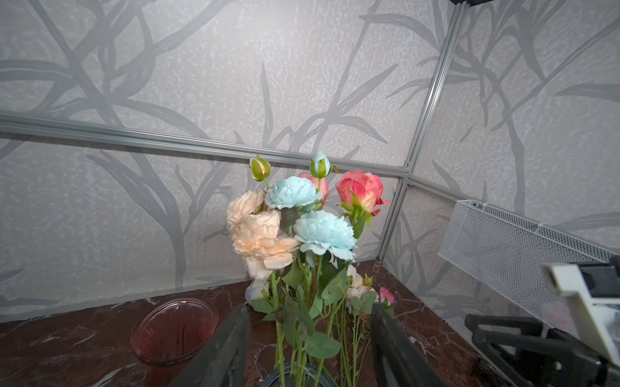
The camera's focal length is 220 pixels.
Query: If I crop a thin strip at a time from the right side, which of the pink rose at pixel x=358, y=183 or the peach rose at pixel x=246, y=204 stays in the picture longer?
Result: the peach rose
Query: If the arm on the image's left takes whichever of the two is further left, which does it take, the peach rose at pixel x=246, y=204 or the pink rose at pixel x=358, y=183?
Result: the peach rose
